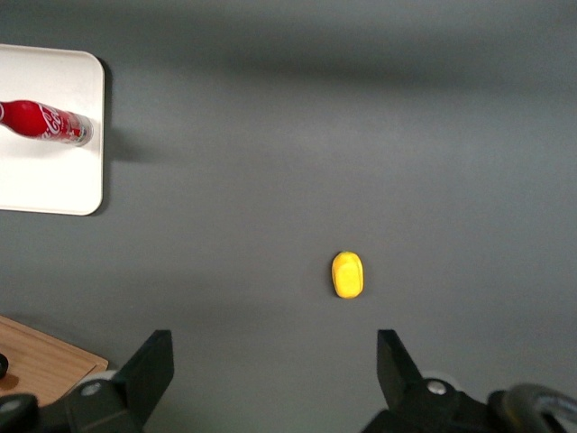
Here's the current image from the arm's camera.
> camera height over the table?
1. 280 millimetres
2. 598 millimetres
2
